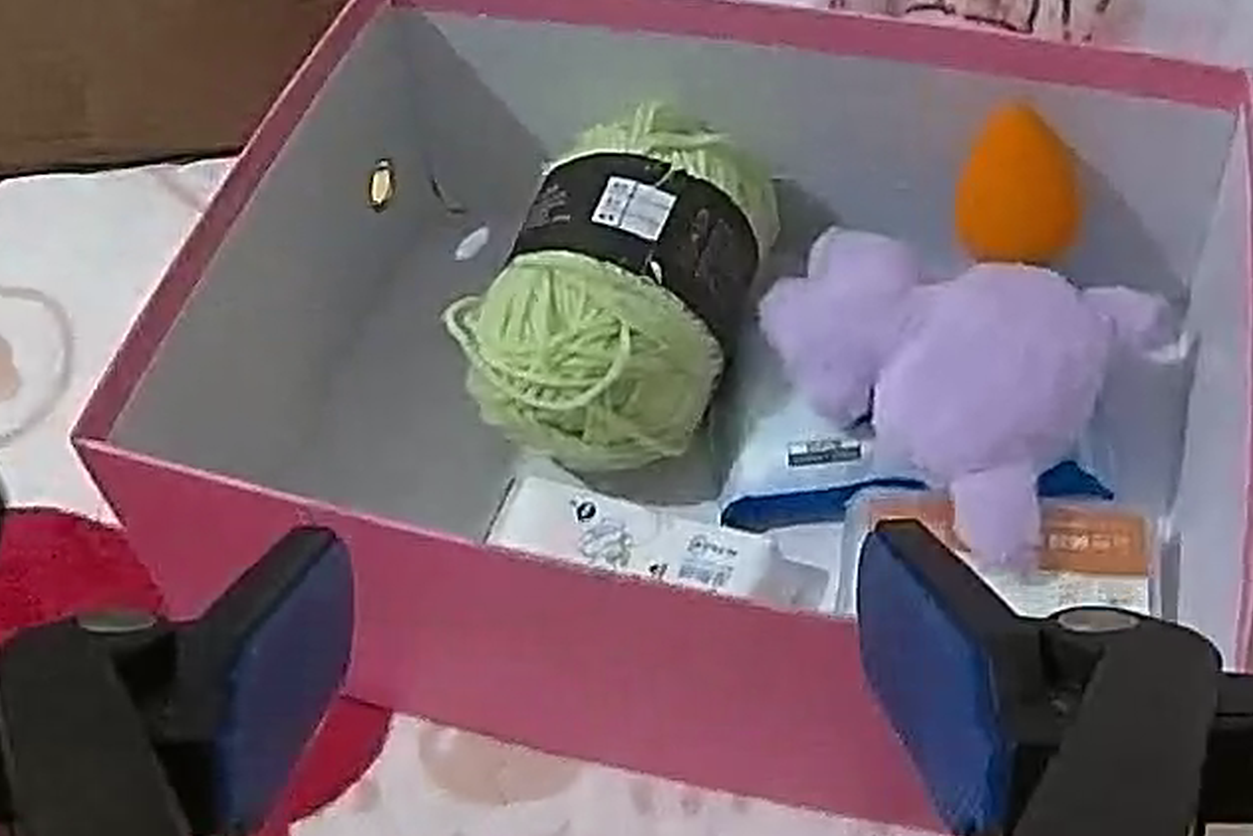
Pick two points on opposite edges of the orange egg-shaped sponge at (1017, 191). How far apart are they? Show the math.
True span ≈ 4.8 cm
Endpoints: (1017, 102), (1017, 261)
Apparent span = 261 - 102 = 159 px
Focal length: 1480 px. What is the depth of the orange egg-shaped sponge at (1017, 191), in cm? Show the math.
Depth = focal length * true span / apparent span = 1480 * 4.8 / 159 = 44.7 cm
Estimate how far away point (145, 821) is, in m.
0.07
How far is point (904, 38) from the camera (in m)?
0.43
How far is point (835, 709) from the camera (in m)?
0.33
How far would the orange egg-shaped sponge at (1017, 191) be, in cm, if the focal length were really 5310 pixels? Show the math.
Depth = focal length * true span / apparent span = 5310 * 4.8 / 159 = 160.3 cm
